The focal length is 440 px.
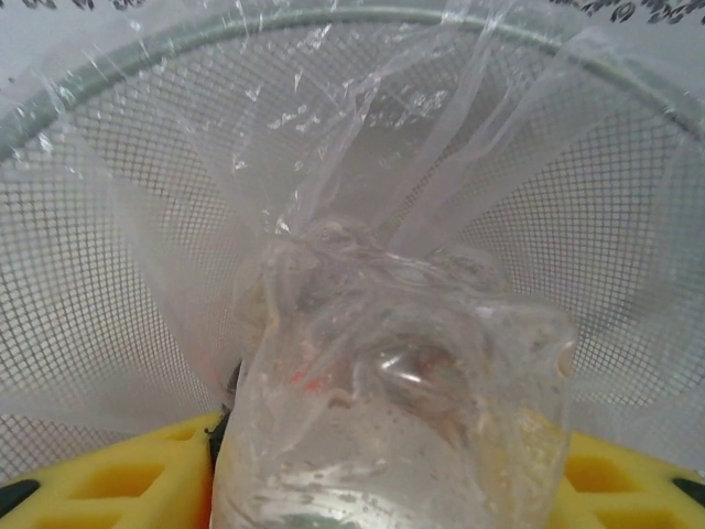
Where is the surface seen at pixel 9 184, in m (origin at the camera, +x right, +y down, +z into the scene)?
(-0.100, -0.025, 0.125)

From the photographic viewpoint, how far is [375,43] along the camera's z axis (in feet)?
0.479

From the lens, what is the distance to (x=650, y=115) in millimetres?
131

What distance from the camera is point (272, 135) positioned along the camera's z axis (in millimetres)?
170

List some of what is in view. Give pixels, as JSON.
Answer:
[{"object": "clear bottle", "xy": [397, 375]}]

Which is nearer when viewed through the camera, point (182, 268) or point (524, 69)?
point (524, 69)

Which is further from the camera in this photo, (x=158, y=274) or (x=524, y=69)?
(x=158, y=274)

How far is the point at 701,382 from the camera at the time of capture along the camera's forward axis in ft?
0.477

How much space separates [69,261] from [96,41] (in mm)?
71

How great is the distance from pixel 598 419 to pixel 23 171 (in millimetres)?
243

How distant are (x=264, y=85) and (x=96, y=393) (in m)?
0.141

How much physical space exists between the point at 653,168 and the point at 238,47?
5.53 inches

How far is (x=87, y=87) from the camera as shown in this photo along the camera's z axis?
129 mm

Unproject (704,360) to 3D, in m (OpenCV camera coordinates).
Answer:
(0.118, 0.031, 0.144)

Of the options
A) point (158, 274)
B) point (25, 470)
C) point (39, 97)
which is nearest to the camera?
point (39, 97)

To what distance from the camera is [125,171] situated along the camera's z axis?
0.149m

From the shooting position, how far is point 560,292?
210 millimetres

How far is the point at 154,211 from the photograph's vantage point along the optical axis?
16.7 centimetres
